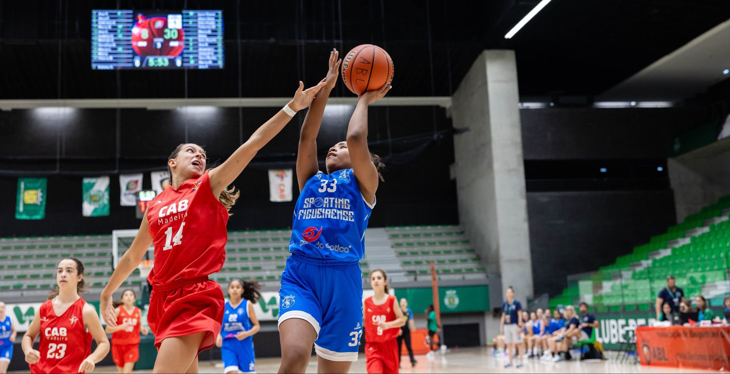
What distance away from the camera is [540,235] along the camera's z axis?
21906 millimetres

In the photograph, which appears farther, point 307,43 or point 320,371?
point 307,43

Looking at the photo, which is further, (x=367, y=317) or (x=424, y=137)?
(x=424, y=137)

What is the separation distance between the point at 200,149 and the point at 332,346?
1.39 metres

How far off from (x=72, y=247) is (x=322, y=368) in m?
20.8

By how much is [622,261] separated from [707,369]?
10.0m

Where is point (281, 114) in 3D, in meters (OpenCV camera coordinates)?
(-0.44, -0.38, 3.35)

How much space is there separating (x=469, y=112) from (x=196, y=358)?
1983 cm

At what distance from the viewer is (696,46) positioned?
19.5m

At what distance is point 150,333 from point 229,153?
8.55 metres

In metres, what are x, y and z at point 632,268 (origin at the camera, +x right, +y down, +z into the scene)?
(7.17, 2.20, 17.05)

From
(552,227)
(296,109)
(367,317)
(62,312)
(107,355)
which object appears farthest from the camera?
(552,227)

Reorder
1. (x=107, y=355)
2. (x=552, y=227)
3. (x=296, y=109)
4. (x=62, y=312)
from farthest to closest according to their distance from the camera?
(x=552, y=227) > (x=107, y=355) > (x=62, y=312) > (x=296, y=109)

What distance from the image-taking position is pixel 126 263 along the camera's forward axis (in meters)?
3.73

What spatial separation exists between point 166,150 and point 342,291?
21332 mm

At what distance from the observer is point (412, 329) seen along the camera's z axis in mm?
16500

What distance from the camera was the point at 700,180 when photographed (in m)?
23.1

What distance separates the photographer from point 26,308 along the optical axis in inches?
691

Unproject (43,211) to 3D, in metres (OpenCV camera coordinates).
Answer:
(-9.90, 0.77, 19.56)

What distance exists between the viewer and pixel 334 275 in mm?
3504

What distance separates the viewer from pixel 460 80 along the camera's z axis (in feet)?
75.4

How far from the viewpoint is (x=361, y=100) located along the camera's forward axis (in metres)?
3.77

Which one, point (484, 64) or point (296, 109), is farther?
point (484, 64)
